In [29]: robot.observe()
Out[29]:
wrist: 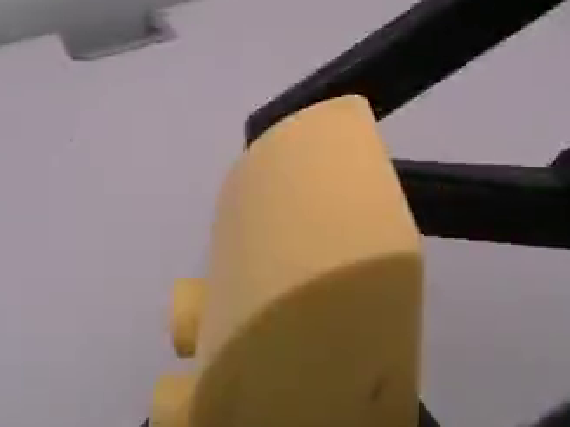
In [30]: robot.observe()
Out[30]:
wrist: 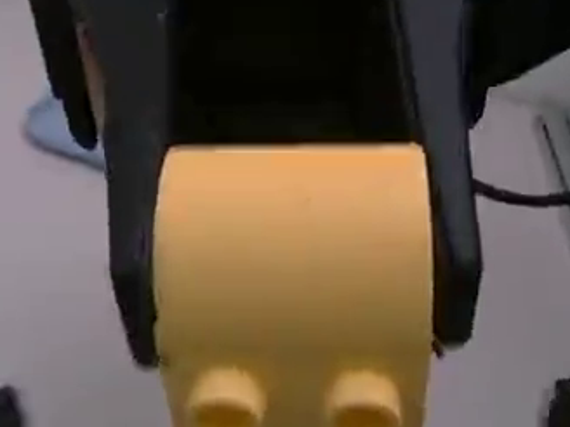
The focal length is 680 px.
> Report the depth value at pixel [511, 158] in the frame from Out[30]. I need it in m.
~0.788 m
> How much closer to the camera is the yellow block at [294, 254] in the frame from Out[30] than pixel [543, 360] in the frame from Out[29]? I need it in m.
0.255 m
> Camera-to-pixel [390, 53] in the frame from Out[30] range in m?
~0.097 m
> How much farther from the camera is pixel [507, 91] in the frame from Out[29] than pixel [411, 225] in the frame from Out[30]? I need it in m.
0.365 m
